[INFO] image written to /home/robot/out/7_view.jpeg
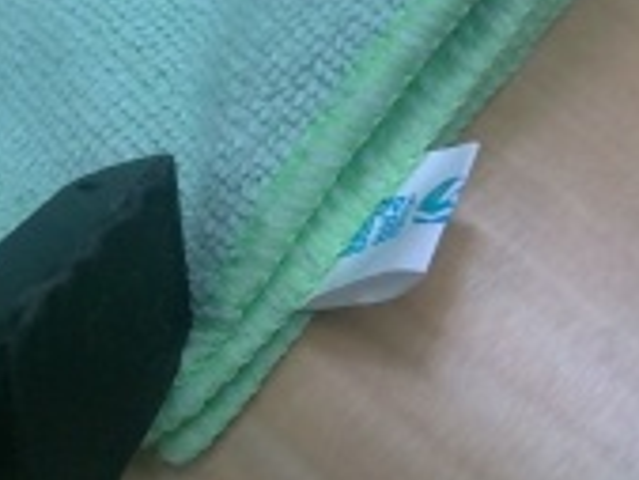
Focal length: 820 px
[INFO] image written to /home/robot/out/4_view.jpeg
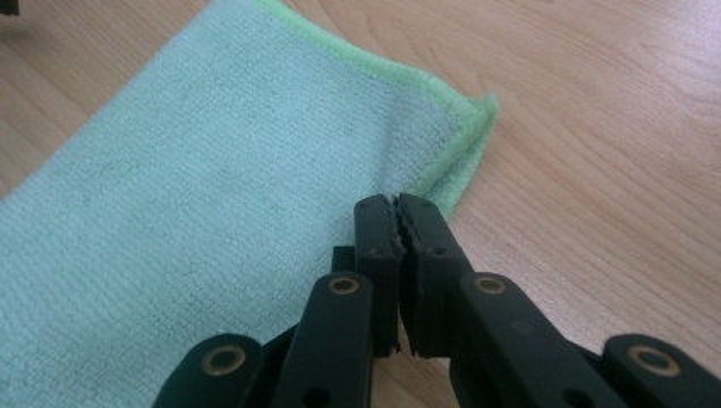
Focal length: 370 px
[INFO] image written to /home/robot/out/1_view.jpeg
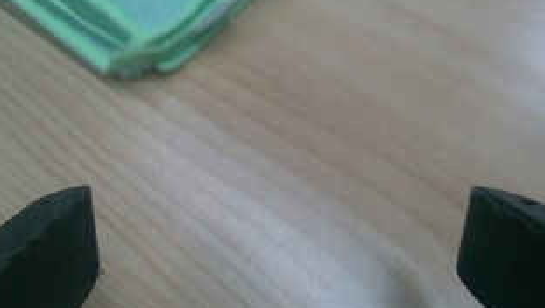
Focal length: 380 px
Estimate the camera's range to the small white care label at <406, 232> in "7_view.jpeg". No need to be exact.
About 9 cm.

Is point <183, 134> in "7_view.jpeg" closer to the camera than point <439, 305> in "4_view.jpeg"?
No.

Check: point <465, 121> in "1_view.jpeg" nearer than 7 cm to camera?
No.

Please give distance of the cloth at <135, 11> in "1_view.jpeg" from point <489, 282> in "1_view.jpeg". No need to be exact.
About 17 cm.

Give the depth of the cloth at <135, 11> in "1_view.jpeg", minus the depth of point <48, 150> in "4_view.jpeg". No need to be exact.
4 cm.

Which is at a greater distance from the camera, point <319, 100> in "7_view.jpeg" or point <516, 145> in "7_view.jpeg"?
Point <516, 145> in "7_view.jpeg".

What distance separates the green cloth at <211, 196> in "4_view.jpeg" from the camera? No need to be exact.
About 10 cm.

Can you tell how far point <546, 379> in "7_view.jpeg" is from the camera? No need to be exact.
About 10 cm.

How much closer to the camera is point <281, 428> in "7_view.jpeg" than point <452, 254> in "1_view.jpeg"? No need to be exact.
2 cm.

